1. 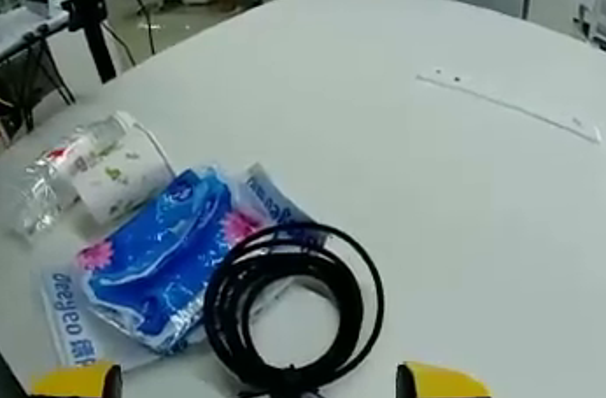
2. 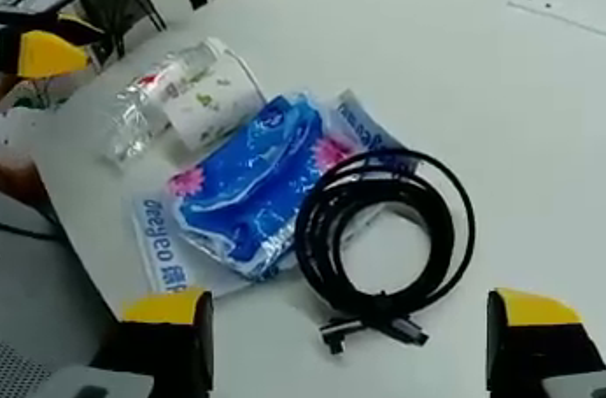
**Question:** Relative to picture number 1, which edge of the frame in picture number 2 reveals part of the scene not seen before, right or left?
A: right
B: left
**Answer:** B: left

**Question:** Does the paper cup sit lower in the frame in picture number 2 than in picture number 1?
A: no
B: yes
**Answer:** A: no

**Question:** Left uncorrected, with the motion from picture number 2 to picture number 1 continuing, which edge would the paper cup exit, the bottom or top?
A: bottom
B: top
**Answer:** A: bottom

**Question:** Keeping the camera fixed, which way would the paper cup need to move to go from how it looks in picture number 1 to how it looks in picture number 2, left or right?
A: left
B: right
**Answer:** B: right

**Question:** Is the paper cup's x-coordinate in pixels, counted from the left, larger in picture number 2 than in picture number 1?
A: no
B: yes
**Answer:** B: yes

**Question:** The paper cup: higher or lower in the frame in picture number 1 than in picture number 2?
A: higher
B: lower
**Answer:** B: lower

